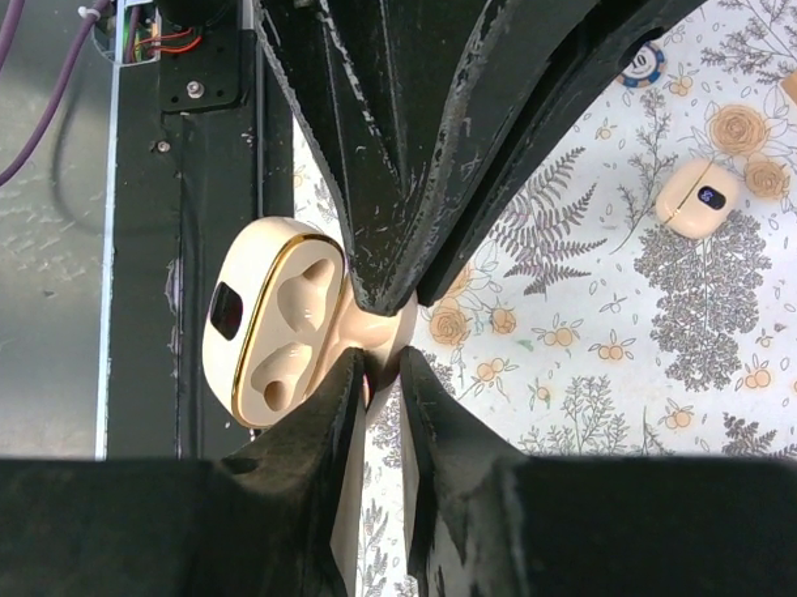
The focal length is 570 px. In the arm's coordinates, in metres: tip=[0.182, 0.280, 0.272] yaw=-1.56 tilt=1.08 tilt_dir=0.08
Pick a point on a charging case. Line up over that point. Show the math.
Charging case: pixel (285, 316)
Going straight down, the gripper lands at: (382, 359)
Gap right in the picture ~ -0.023 m
Gap up in the picture ~ 0.010 m
Picture right, in the arm's axes = (cos(yaw), sin(yaw)) = (cos(-1.56), sin(-1.56)) = (0.011, -1.000)
Picture up, in the arm's axes = (-sin(yaw), cos(yaw)) = (1.000, 0.011)
Move = gap right * picture right + gap up * picture up = -0.023 * (0.011, -1.000) + 0.010 * (1.000, 0.011) = (0.010, 0.023) m
New position = tip + move = (0.182, 0.280) + (0.010, 0.023) = (0.192, 0.303) m
Distance to move = sqrt(0.010**2 + 0.023**2) = 0.025 m
Lined up before the move (within 0.02 m)? 0.025 >= 0.02, so no
